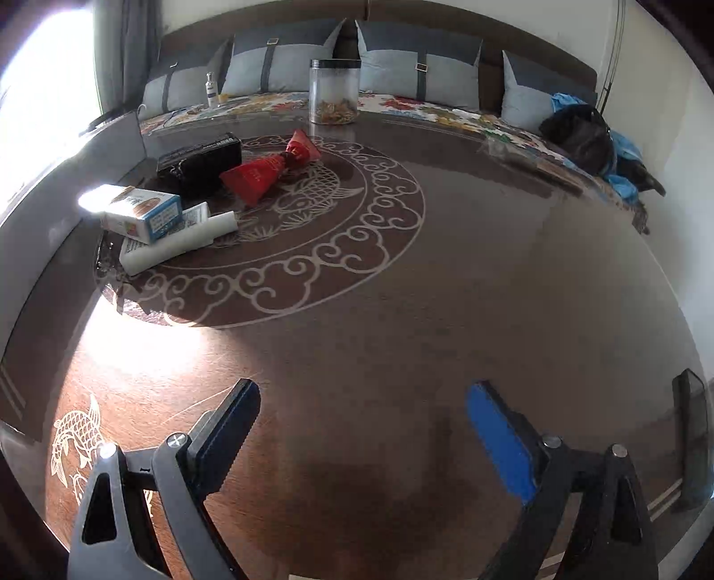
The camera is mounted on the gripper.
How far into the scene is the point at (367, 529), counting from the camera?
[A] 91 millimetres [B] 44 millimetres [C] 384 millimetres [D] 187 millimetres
A

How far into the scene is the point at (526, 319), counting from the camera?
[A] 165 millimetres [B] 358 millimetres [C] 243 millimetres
A

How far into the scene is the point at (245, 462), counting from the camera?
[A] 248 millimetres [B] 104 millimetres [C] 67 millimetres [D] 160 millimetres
B

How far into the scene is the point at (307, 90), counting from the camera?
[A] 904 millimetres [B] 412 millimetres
A

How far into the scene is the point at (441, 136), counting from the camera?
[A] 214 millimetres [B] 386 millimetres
B

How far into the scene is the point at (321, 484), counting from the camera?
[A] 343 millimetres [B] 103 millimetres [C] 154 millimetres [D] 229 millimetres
B

